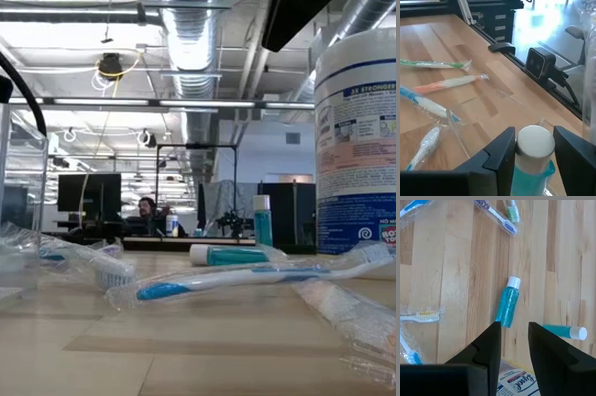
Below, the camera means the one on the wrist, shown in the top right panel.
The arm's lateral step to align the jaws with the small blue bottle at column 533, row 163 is 3mm to the left.
